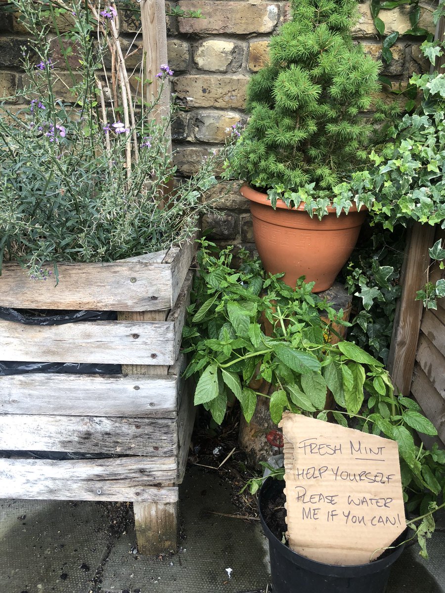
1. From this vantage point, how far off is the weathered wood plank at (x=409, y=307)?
~1.37m
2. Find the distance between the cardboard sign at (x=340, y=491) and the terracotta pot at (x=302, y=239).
~0.49m
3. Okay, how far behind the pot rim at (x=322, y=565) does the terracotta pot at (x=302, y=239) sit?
~0.25m
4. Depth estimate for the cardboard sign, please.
~1.03m
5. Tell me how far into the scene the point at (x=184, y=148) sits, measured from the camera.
~1.46m
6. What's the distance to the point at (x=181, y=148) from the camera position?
~1.47m
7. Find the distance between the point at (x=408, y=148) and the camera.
~1.18m
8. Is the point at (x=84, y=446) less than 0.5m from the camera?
No
